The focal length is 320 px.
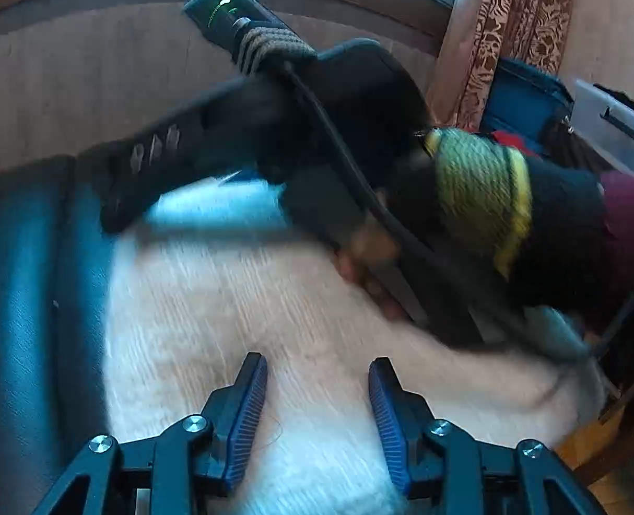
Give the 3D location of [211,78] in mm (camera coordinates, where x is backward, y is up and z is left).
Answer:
(-579, 379, 222)

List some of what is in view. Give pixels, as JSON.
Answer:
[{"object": "patterned curtain", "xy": [508, 3]}, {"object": "yellow-cuffed sleeve", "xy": [482, 197]}, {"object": "blue bin", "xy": [529, 97]}, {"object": "white knitted sweater", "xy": [242, 312]}, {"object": "grey box", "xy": [623, 124]}]

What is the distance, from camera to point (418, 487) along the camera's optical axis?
0.199ft

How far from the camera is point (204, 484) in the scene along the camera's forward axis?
5.9cm

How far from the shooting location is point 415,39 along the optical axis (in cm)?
74.1

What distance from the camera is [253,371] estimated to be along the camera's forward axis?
99 mm

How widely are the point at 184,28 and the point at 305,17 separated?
0.28 m

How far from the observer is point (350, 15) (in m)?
0.63

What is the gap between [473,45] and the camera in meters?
0.68

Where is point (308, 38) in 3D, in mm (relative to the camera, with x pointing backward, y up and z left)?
(-634, 517, 22)

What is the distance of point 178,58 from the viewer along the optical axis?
516 mm

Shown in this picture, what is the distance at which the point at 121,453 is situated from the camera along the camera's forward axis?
0.06 m
